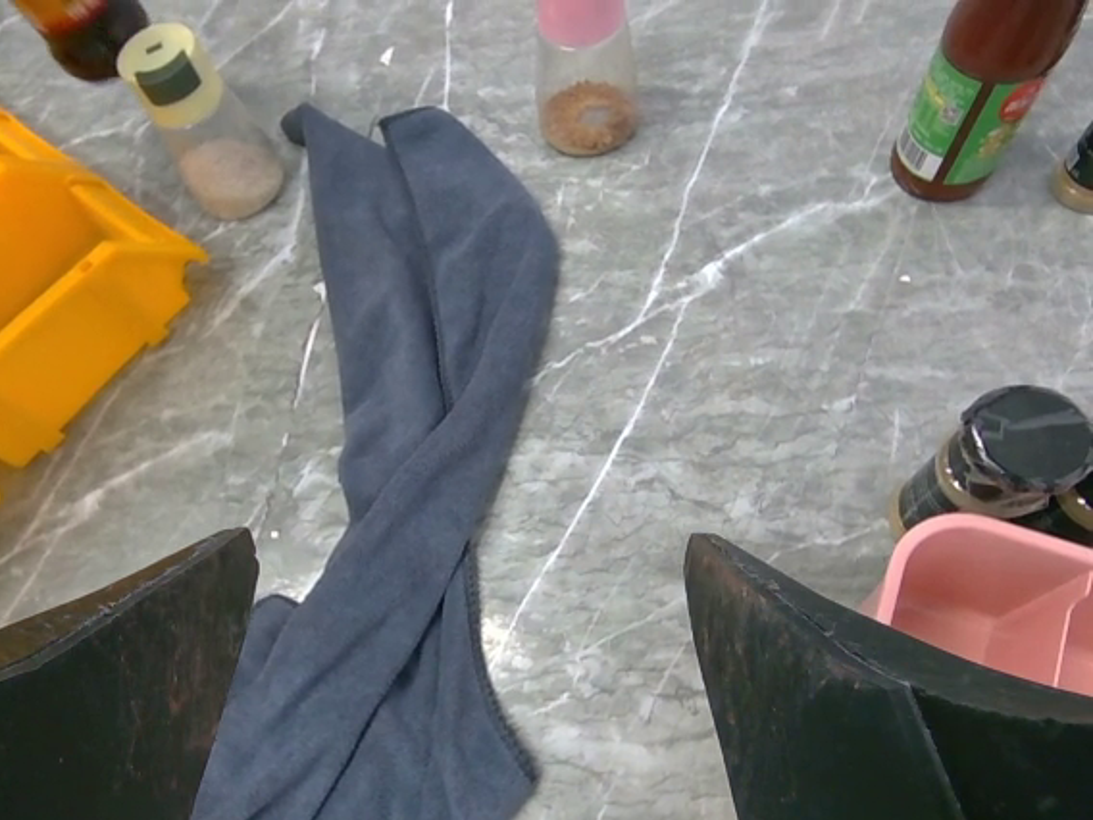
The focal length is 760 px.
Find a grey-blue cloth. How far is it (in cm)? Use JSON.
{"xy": [368, 765], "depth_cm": 34.7}
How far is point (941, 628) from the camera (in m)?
0.33
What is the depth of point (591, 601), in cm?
36.9
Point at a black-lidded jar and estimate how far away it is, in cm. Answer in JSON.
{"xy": [1018, 451], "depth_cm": 25.8}
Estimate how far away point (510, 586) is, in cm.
37.8
